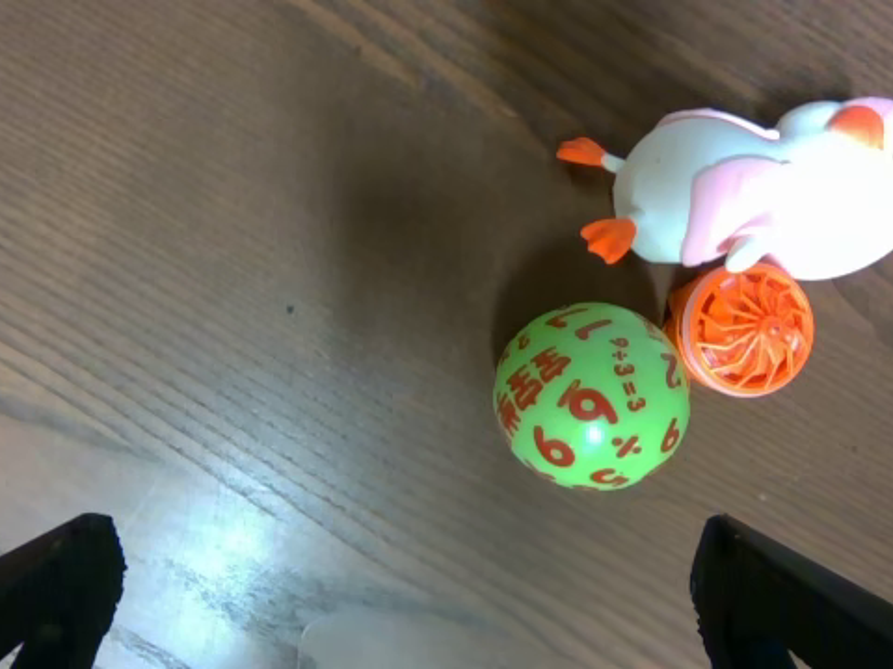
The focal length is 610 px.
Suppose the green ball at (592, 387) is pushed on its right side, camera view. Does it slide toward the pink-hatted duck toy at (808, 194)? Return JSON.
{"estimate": "no"}
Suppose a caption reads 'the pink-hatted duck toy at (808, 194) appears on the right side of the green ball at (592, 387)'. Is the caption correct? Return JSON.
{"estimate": "yes"}
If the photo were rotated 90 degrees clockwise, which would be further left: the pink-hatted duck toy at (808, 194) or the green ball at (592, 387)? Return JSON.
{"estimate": "the green ball"}
